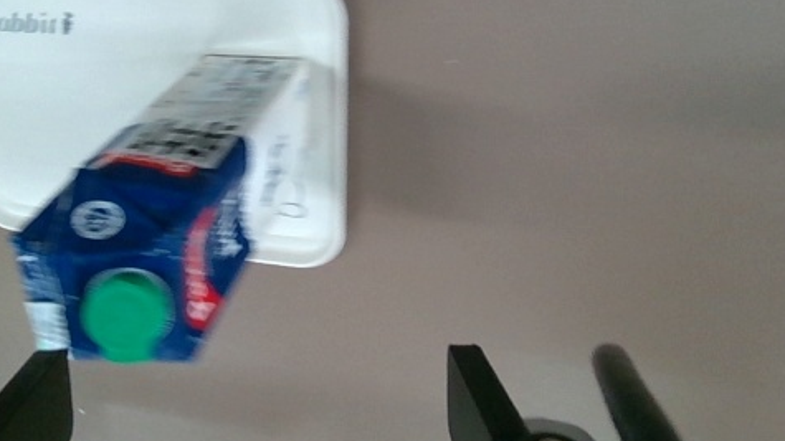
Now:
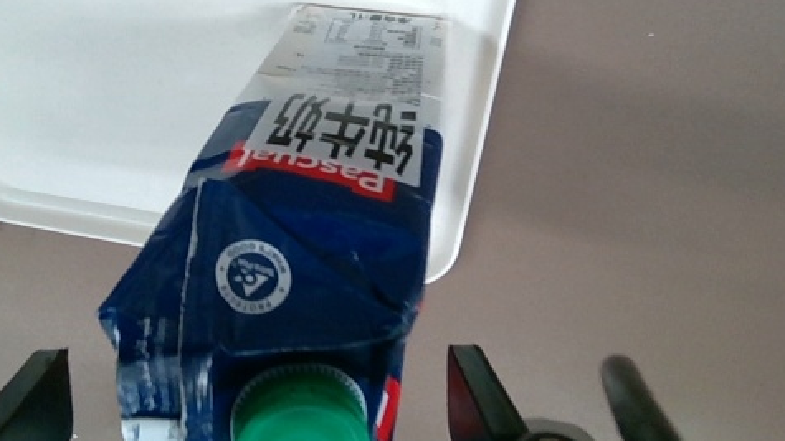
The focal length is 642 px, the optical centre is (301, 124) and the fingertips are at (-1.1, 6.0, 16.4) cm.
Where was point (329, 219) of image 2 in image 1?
[147, 187]
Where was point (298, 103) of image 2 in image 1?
[160, 123]
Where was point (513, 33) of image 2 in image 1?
[352, 67]
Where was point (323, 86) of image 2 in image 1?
[188, 112]
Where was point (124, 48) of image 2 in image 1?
[85, 93]
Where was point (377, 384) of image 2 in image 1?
[173, 282]
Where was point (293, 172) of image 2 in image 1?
[134, 163]
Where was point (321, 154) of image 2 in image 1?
[158, 153]
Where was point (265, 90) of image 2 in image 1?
[149, 116]
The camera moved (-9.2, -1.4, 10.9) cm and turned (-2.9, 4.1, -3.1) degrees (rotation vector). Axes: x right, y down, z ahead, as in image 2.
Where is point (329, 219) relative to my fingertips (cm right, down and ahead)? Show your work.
Match in image 1: (147, 187)
Lens distortion: small
Without the rotation = (147, 187) rotated by (2.9, -4.1, 3.1) degrees = (96, 145)
Parallax in x = 96 - 329 = -233 px
Pixels from centre = 96 - 301 = -205 px
Depth = (focal length * move right - pixels from centre * move ahead) / parallax = (642 * (-9.2) - (-205) * 10.9) / (-233) = (-5906.4 - (-2234.5)) / (-233) = -3671.9 / (-233) = 15.8 cm
Right of the camera = (x - centre x) * depth / focal length = (329 - 301) * 15.8 / 642 = 0.7 cm
Down from the camera = (y - centre y) * depth / focal length = (219 - 124) * 15.8 / 642 = 2.3 cm
Offset = (right, down, depth) - fingertips = (0.7, 2.3, 15.8) - (-1.1, 6.0, 16.4) = (1.8, -3.7, -0.6) cm
Between the fingers? no
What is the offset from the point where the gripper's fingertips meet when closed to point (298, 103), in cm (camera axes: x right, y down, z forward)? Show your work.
Match in image 1: (160, 123)
Lens distortion: small
Without the rotation = (160, 123) rotated by (2.9, -4.1, 3.1) degrees = (112, 81)
Parallax in x = 112 - 298 = -186 px
Pixels from centre = 112 - 301 = -189 px
Depth = (focal length * move right - pixels from centre * move ahead) / parallax = (642 * (-9.2) - (-189) * 10.9) / (-186) = (-5906.4 - (-2060.1)) / (-186) = -3846.3 / (-186) = 20.7 cm
Right of the camera = (x - centre x) * depth / focal length = (298 - 301) * 20.7 / 642 = -0.1 cm
Down from the camera = (y - centre y) * depth / focal length = (103 - 124) * 20.7 / 642 = -0.7 cm
Offset = (right, down, depth) - fingertips = (-0.1, -0.7, 20.7) - (-1.1, 6.0, 16.4) = (1.0, -6.7, 4.3) cm
Between the fingers? no
